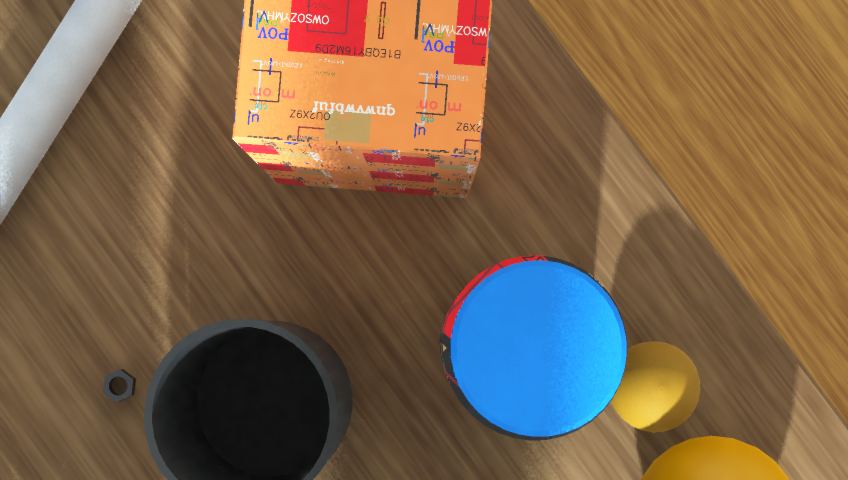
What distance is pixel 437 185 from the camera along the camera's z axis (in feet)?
2.01

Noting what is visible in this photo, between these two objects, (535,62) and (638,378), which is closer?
(638,378)

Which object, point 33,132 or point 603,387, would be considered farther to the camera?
point 33,132

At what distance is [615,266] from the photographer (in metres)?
0.66

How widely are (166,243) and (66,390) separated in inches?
3.16

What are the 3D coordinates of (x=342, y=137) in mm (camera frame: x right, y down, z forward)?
(-29, -36, 506)

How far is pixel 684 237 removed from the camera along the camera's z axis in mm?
660

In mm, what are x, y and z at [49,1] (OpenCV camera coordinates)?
(-173, -110, 668)

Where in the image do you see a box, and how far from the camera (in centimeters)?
(364, 92), 50.7 centimeters

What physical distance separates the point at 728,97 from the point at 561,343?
84.9 centimetres

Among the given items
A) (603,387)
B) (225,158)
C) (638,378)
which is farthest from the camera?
(225,158)

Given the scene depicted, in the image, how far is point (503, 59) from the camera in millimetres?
666

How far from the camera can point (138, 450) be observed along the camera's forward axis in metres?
0.66

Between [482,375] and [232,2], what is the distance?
247mm

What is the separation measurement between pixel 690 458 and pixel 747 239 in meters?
0.73

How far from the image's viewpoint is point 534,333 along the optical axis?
512 mm

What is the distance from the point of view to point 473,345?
1.679 ft

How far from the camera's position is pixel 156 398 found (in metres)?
0.55

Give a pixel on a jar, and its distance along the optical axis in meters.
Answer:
(534, 347), 0.512 meters
